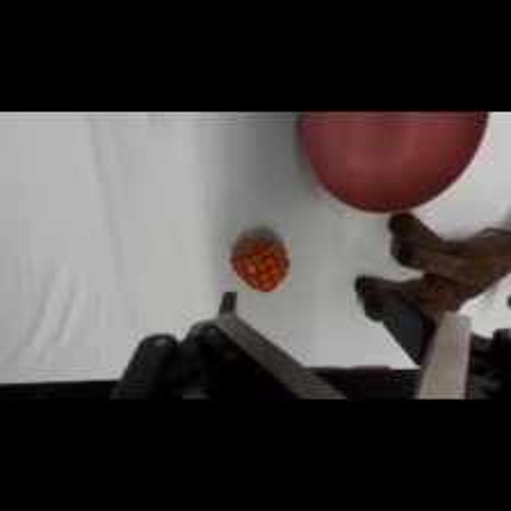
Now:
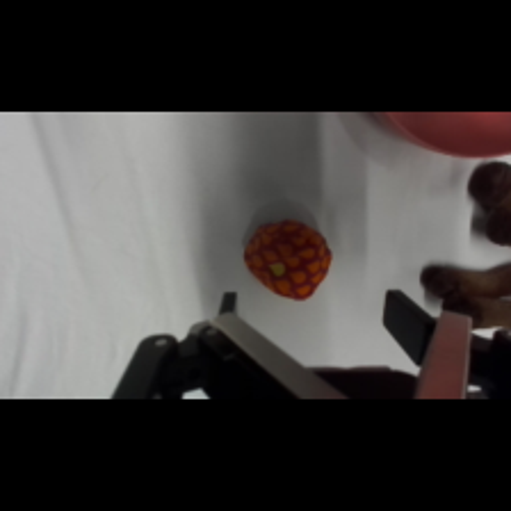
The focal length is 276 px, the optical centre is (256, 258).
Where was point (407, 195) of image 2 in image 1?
[345, 227]
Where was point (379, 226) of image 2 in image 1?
[325, 247]
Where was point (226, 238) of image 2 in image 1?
[220, 246]
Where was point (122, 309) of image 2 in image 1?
[143, 289]
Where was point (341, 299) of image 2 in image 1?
[297, 295]
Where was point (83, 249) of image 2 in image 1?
[120, 246]
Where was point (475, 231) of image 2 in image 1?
[391, 255]
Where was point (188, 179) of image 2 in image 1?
[196, 204]
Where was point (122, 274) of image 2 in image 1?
[145, 265]
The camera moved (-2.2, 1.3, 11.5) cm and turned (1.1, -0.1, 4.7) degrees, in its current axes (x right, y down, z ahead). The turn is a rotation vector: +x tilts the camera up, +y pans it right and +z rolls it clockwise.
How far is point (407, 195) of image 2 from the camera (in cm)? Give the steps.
Same point in image 1: (345, 227)
Lens distortion: small
With the camera's turn undone = (345, 227) rotated by (-1.1, 0.1, -4.7) degrees = (343, 225)
Parallax in x = 343 - 407 = -64 px
Pixels from centre = 343 - 256 = 87 px
Depth = (focal length * move right - pixels from centre * move ahead) / parallax = (276 * (-2.2) - 87 * 11.5) / (-64) = (-607.2 - 1000.5) / (-64) = -1607.7 / (-64) = 25.1 cm
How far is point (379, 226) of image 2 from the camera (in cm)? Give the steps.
Same point in image 1: (325, 247)
Lens distortion: small
With the camera's turn undone = (325, 247) rotated by (-1.1, 0.1, -4.7) degrees = (325, 247)
Parallax in x = 325 - 379 = -54 px
Pixels from centre = 325 - 256 = 69 px
Depth = (focal length * move right - pixels from centre * move ahead) / parallax = (276 * (-2.2) - 69 * 11.5) / (-54) = (-607.2 - 793.5) / (-54) = -1400.7 / (-54) = 25.9 cm
